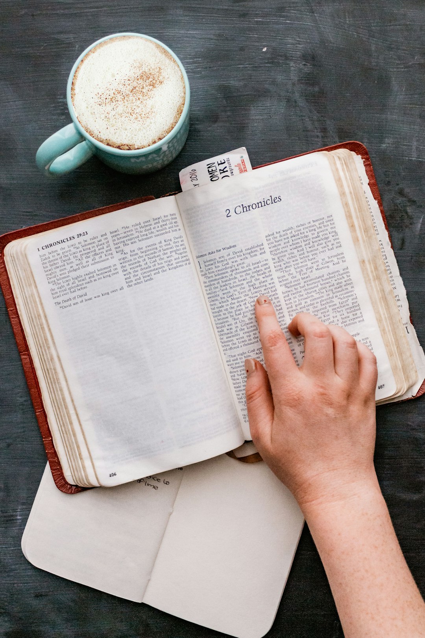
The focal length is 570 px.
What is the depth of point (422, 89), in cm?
49.1
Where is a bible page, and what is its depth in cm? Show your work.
Position in the image: (133, 342)
Edge pixels: (97, 217), (171, 468)
Size in pixels = √((171 - 97)² + (468 - 217)²) = 262 px
True size ≈ 21.7 cm
Depth = focal length × true size / size in pixels = 570 × 21.7 / 262 = 47.2 cm
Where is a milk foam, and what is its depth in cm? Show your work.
Position in the image: (127, 92)
Edge pixels: (88, 53), (168, 131)
Size in pixels = √((168 - 88)² + (131 - 53)²) = 112 px
True size ≈ 8.0 cm
Depth = focal length × true size / size in pixels = 570 × 8.0 / 112 = 40.7 cm
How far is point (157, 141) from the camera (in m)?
0.41
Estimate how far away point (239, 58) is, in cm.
48.5
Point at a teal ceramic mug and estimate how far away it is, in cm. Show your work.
Position in the image: (118, 159)
Edge pixels: (36, 157), (189, 114)
Size in pixels = √((189 - 36)² + (157 - 114)²) = 159 px
True size ≈ 11.8 cm
Depth = focal length × true size / size in pixels = 570 × 11.8 / 159 = 42.3 cm
